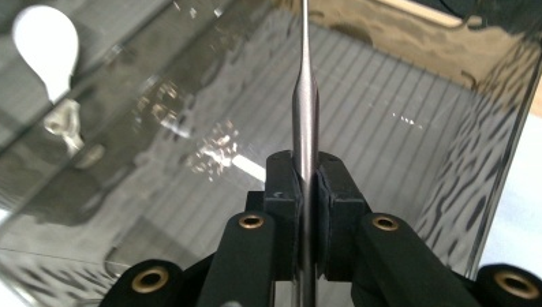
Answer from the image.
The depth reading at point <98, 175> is 17.8 cm.
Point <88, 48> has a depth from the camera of 24.7 cm.
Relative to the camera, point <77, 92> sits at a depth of 13.7 cm.
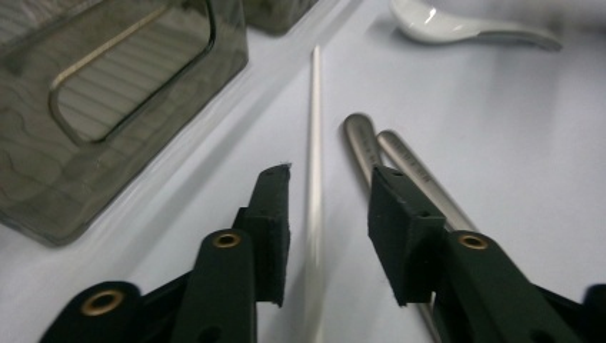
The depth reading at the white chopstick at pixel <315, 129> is 17.5 cm.
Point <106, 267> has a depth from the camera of 12.7 cm.
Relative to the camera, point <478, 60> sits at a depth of 21.7 cm.
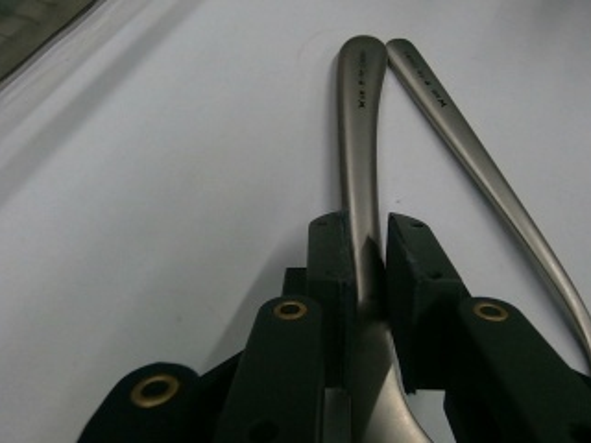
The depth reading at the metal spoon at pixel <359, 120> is 13.1 cm.
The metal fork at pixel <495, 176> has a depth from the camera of 12.9 cm.
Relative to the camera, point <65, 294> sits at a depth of 11.3 cm.
